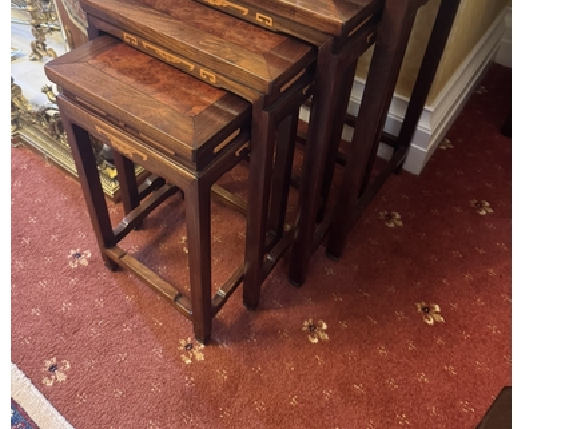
- Let's figure out how wide the smallest wooden table at x=155, y=145 is. (in cm)
= 27.0
- Work out how far the smallest wooden table at x=155, y=145 is from the camera's viewpoint. (in cm)
= 101.0
- How long is the smallest wooden table at x=155, y=145 at its longest point in cm?
= 47.7
